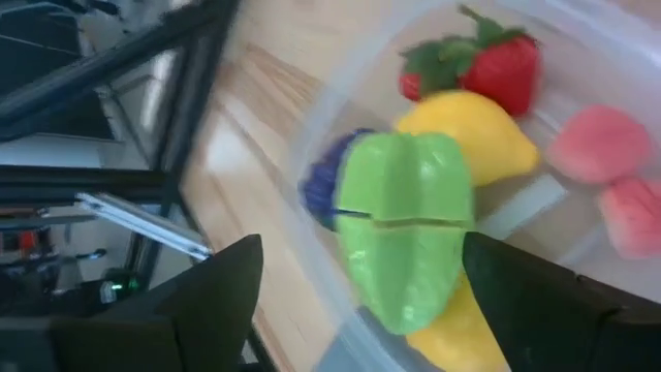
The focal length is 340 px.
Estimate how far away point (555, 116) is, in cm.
15.3
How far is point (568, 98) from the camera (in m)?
0.149
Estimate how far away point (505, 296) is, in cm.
8.4
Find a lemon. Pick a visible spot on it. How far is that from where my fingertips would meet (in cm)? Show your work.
Where the fingertips would meet: pixel (364, 245), depth ≈ 10.9 cm
Lemon: pixel (460, 114), depth ≈ 14.1 cm
Forward = object depth − fingertip depth = 14.1 − 10.9 = 3.2 cm
Right of the fingertips ≈ 4.3 cm
Down from the fingertips ≈ -5.0 cm
Total distance = √(forward² + right² + down²) = √(3.2² + 4.3² + (-5.0)²) = 7.3 cm
